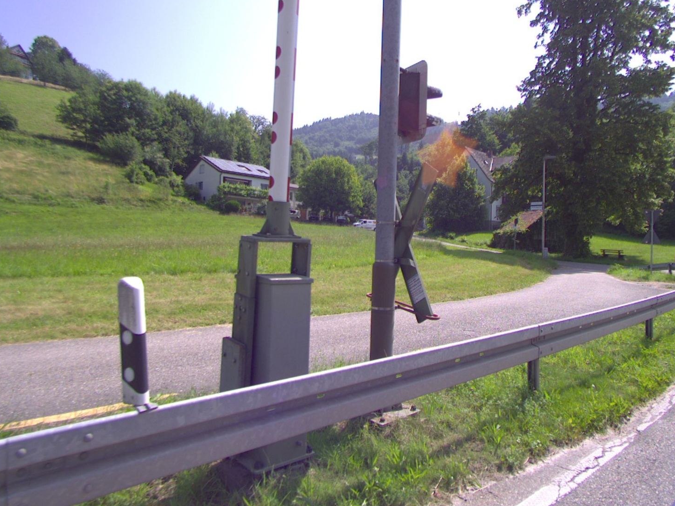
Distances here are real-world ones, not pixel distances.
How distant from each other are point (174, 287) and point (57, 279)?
2.38m

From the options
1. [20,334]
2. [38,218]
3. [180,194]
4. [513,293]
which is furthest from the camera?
[180,194]

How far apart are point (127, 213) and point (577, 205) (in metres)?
47.0

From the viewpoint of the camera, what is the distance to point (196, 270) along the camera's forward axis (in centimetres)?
1174

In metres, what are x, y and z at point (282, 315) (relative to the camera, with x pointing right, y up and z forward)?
(-0.91, -0.99, 7.60)

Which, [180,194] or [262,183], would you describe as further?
[262,183]

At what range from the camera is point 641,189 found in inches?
1465

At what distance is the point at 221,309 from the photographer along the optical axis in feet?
25.0

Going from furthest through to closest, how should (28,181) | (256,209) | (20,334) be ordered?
(256,209)
(28,181)
(20,334)

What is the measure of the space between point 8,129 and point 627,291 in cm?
9009

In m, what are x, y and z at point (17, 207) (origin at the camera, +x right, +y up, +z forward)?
(-32.28, 4.48, 46.79)

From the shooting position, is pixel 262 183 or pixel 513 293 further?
pixel 262 183

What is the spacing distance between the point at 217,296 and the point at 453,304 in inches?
184

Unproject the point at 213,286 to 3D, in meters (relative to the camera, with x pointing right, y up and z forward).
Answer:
(-2.54, -0.66, 9.52)

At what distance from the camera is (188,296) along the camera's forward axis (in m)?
8.25

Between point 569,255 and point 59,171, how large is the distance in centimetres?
6222

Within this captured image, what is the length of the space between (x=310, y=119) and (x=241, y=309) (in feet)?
17.0

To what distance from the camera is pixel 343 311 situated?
27.2ft

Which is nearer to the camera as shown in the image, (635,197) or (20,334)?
(20,334)

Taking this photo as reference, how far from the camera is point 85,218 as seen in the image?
161 ft

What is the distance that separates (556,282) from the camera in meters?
16.0

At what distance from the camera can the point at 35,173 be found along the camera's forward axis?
5884 cm

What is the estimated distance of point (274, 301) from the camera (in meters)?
8.57
